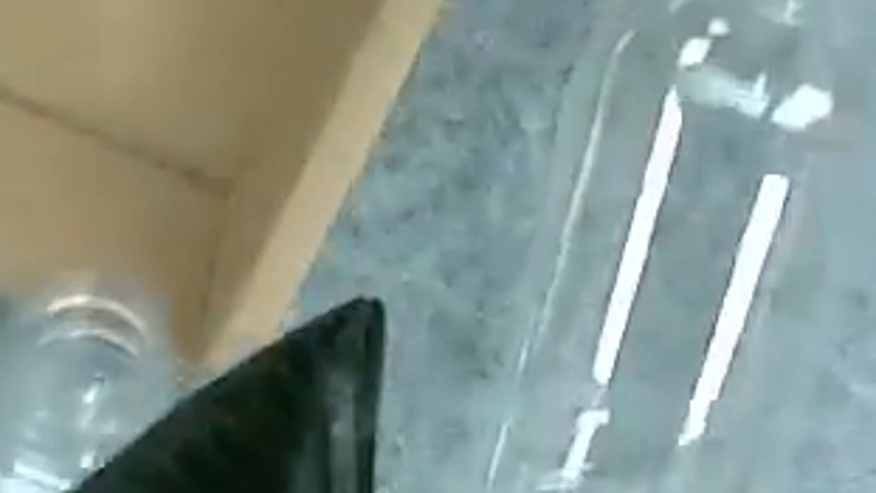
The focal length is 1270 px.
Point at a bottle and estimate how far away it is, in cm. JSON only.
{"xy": [663, 367], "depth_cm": 20.0}
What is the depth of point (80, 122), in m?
0.182
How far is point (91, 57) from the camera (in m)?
0.179
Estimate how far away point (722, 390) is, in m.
0.201
